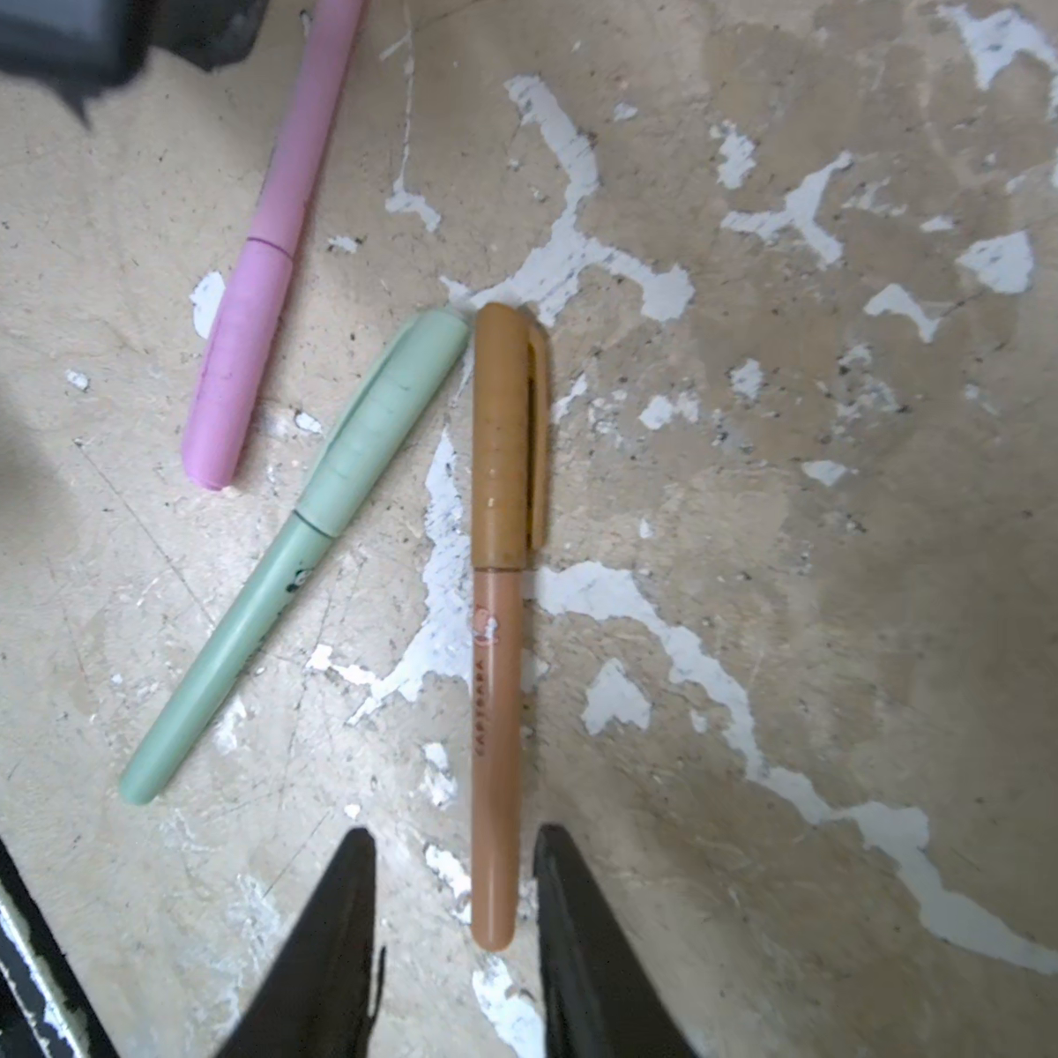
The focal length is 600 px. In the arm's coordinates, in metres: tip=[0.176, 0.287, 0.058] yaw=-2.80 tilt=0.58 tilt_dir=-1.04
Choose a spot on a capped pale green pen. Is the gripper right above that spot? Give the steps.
Capped pale green pen: pixel (263, 597)
Spot straight below the gripper: (471, 788)
Gap right in the image ≈ -0.049 m
Gap up in the image ≈ 0.040 m
Image right, in the arm's axes = (cos(yaw), sin(yaw)) = (cos(-2.80), sin(-2.80)) = (-0.942, -0.335)
Image up, in the arm's axes = (-sin(yaw), cos(yaw)) = (0.335, -0.942)
Move = gap right × image right + gap up × image up = -0.049 × (-0.942, -0.335) + 0.040 × (0.335, -0.942) = (0.060, -0.021) m
Goal = tip + move = (0.176, 0.287) + (0.060, -0.021) = (0.236, 0.266) m
Distance to move = √(0.060² + (-0.021)²) = 0.064 m
Lined up (within 0.02 m)? 0.064 ≥ 0.02, so no
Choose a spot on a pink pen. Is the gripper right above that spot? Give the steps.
Pink pen: pixel (258, 284)
Spot straight below the gripper: (471, 788)
Gap right in the image ≈ -0.052 m
Gap up in the image ≈ 0.111 m
Image right, in the arm's axes = (cos(yaw), sin(yaw)) = (cos(-2.80), sin(-2.80)) = (-0.942, -0.335)
Image up, in the arm's axes = (-sin(yaw), cos(yaw)) = (0.335, -0.942)
Move = gap right × image right + gap up × image up = -0.052 × (-0.942, -0.335) + 0.111 × (0.335, -0.942) = (0.086, -0.087) m
Goal = tip + move = (0.176, 0.287) + (0.086, -0.087) = (0.262, 0.200) m
Distance to move = √(0.086² + (-0.087)²) = 0.122 m
Lined up (within 0.02 m)? 0.122 ≥ 0.02, so no
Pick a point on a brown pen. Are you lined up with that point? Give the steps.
Brown pen: pixel (496, 659)
Spot straight below the gripper: (471, 788)
Gap right in the image ≈ 0.005 m
Gap up in the image ≈ 0.027 m
Image right, in the arm's axes = (cos(yaw), sin(yaw)) = (cos(-2.80), sin(-2.80)) = (-0.942, -0.335)
Image up, in the arm's axes = (-sin(yaw), cos(yaw)) = (0.335, -0.942)
Move = gap right × image right + gap up × image up = 0.005 × (-0.942, -0.335) + 0.027 × (0.335, -0.942) = (0.004, -0.027) m
Goal = tip + move = (0.176, 0.287) + (0.004, -0.027) = (0.180, 0.260) m
Distance to move = √(0.004² + (-0.027)²) = 0.027 m
Lined up (within 0.02 m)? 0.027 ≥ 0.02, so no
